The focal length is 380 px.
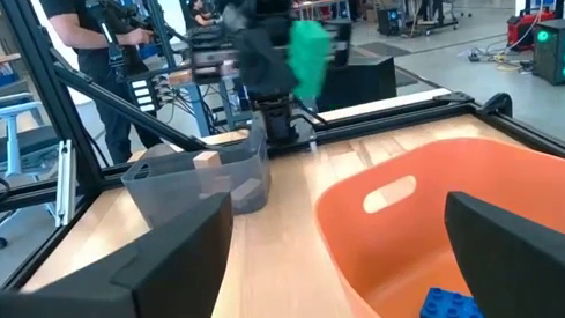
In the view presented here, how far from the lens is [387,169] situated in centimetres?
32.6

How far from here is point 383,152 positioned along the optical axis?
24.13 inches

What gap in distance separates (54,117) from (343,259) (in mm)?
576

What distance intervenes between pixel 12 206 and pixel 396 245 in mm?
707

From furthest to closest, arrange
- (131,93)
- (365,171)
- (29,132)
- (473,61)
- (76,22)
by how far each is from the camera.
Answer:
(473,61)
(29,132)
(131,93)
(76,22)
(365,171)

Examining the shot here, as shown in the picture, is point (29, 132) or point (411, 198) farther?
point (29, 132)

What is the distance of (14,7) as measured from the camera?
1.930ft

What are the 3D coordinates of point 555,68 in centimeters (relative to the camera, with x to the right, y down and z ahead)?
(224.9, -74.0, 284.8)

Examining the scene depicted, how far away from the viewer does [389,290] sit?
13.25 inches

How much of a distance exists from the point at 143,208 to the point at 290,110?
0.305 metres

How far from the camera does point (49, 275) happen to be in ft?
1.625

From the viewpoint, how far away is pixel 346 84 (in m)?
2.465

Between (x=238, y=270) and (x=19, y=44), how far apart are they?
510mm

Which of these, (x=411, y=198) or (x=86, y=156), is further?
(x=86, y=156)

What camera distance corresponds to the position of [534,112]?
245.5 cm

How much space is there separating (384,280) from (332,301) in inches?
2.08

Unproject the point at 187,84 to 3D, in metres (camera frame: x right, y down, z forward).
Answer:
(-0.471, -0.373, 1.897)

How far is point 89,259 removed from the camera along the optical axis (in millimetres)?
512

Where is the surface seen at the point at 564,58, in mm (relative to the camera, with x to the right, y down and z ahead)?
(2296, -816, 2801)

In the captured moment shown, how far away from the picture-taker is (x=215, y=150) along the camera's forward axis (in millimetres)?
635

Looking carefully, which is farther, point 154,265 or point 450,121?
point 450,121

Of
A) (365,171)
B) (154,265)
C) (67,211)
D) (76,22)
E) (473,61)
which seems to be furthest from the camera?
(473,61)

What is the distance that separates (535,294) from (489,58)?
170.05 inches
